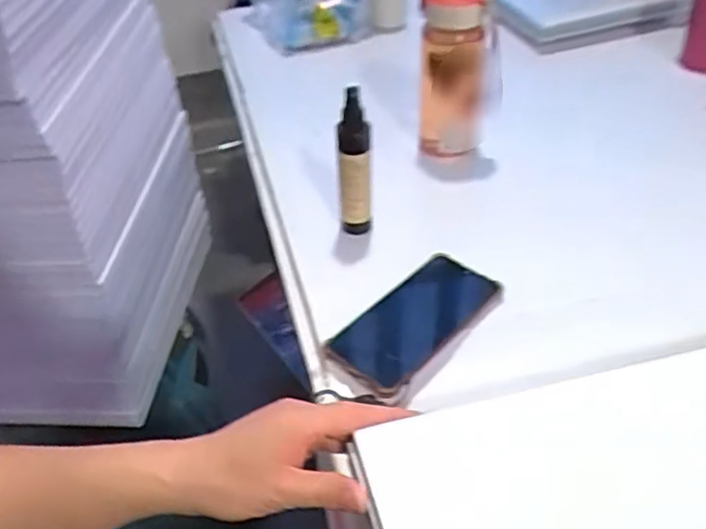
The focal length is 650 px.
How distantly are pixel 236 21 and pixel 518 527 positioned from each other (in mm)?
1046

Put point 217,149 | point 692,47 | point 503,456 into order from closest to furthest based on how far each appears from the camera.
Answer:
point 503,456
point 692,47
point 217,149

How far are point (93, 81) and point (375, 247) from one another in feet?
1.78

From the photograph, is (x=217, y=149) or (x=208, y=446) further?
(x=217, y=149)

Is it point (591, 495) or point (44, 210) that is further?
point (44, 210)

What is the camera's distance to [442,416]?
41.5 centimetres

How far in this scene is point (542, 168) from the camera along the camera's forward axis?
103.8 cm

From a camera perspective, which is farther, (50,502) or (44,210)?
(44,210)

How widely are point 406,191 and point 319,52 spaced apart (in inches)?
16.73

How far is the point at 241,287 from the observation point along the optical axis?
69.59 inches

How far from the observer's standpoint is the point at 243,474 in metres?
0.38

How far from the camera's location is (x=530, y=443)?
431 mm

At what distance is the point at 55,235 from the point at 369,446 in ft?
1.12

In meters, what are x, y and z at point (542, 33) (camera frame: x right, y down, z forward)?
(0.300, -0.364, 1.026)

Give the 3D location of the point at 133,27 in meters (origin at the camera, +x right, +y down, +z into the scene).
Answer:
(-0.237, -0.255, 0.699)

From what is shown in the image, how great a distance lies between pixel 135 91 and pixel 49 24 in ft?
0.46

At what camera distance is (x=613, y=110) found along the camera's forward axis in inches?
36.72

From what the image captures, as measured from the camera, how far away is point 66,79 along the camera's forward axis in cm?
59.5

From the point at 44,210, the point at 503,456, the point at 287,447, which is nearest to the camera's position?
the point at 287,447

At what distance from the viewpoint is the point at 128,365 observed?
718 millimetres

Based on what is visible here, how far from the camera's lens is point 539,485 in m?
0.44

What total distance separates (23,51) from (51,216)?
0.466ft

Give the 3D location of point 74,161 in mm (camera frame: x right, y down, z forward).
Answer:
(-269, -99, 627)
